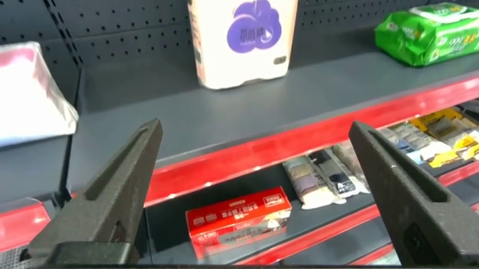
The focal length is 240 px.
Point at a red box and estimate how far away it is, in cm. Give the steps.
Position in the image: (230, 223)
Opposite edges: (190, 236), (289, 204)
Size in pixels = √((289 − 190)² + (236 − 204)²) = 104 px
Actual size ≈ 24.0 cm
Distance from the camera = focal length × actual size ÷ size in pixels = 240 × 24.0 ÷ 104 = 55.4 cm
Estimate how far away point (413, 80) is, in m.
0.413
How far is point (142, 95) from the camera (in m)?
0.398
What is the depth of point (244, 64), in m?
0.381
